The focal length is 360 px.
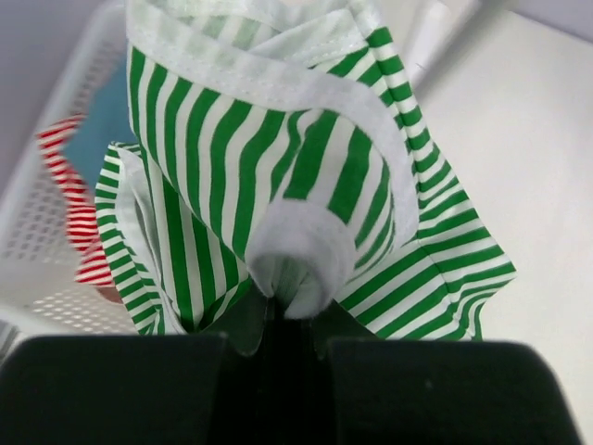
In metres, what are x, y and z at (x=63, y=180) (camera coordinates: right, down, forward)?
(-0.230, -0.045, 0.351)

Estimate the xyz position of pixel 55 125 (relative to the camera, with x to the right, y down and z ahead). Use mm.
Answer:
(-241, -100, 355)

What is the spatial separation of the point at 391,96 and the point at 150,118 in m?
0.091

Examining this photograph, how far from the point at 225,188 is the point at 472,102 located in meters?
0.465

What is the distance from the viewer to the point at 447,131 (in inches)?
18.95

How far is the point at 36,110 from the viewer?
367 millimetres

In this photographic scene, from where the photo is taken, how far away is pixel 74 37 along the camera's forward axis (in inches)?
14.69

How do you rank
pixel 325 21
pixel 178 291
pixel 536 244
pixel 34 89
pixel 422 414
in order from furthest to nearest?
pixel 536 244, pixel 34 89, pixel 178 291, pixel 325 21, pixel 422 414

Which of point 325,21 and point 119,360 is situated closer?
point 119,360

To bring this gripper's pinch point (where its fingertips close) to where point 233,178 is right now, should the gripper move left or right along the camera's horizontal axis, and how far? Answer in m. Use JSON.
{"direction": "left", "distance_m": 0.023}

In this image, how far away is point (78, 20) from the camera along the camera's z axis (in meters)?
0.370

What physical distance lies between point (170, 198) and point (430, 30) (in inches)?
19.02

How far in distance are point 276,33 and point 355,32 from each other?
2.8cm

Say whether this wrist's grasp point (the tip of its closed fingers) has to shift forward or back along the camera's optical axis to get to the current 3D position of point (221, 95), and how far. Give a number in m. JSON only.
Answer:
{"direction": "back", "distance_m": 0.020}

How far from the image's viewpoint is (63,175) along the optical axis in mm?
349

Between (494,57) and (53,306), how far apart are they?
0.623 meters

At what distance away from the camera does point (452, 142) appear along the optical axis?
47.9 cm

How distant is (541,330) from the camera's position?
1.461 feet

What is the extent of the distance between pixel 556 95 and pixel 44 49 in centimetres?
62.2

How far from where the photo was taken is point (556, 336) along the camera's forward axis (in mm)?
446

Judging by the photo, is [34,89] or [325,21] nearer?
[325,21]

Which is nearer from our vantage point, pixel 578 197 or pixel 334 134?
pixel 334 134

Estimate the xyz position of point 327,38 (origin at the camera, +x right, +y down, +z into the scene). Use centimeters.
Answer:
(1.1, -6.6, 12.7)

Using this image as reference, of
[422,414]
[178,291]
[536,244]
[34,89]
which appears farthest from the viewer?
[536,244]

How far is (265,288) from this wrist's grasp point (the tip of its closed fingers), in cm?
5.0

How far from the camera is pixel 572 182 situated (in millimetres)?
477

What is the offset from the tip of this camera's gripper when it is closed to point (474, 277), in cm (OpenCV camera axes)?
(8.1, 0.4, 1.1)
